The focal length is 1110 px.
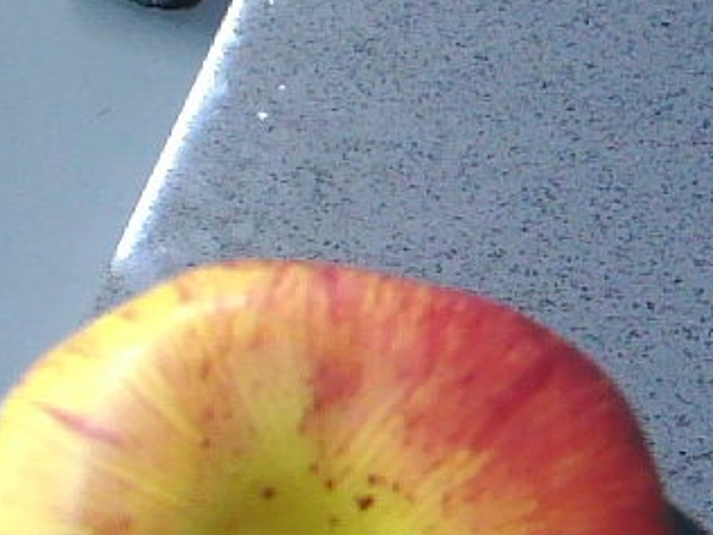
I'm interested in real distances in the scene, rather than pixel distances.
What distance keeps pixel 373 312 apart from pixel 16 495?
3.3 cm

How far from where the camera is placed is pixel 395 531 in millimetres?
90

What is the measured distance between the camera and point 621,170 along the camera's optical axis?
51.9 cm

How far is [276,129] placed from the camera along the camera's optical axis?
1.748 ft

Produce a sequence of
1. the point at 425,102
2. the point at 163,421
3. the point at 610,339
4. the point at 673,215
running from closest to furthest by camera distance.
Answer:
1. the point at 163,421
2. the point at 610,339
3. the point at 673,215
4. the point at 425,102

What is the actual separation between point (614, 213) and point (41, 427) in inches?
17.19

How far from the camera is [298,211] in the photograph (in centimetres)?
50.0

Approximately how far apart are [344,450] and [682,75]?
1.670ft

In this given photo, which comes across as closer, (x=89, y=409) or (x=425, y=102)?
(x=89, y=409)

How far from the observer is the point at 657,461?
0.421 meters

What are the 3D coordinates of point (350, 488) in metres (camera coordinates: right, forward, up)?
(0.000, 0.091, -0.018)

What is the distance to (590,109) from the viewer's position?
54.5 centimetres

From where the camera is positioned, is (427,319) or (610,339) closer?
(427,319)

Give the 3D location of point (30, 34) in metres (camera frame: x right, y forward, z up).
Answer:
(-0.557, 1.887, 0.398)

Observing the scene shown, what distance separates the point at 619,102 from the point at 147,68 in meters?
1.400

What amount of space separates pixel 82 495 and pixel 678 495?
1.178 ft

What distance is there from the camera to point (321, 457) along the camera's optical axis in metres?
0.091

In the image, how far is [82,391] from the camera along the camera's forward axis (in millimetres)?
91

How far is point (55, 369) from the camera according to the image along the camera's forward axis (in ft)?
0.312

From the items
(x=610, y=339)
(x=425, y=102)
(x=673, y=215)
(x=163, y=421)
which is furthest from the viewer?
(x=425, y=102)

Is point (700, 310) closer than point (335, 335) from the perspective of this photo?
No

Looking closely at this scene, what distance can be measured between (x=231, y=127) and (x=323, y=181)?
2.27 inches

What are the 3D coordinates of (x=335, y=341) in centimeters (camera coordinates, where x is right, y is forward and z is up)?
(-0.2, 9.5, -0.6)
